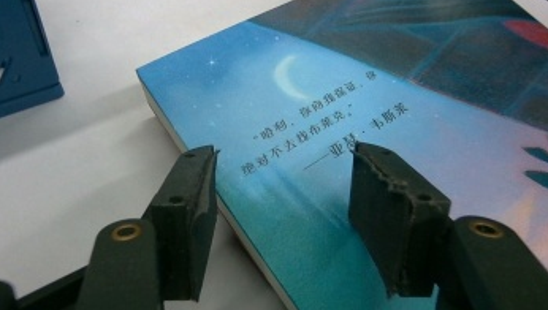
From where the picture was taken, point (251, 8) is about 8.6 inches away.
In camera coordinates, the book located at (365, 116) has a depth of 4.7 inches.
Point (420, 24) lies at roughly 6.1 inches from the camera.
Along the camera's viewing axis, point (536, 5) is 13.6 inches out.
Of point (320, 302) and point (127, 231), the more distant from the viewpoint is point (320, 302).
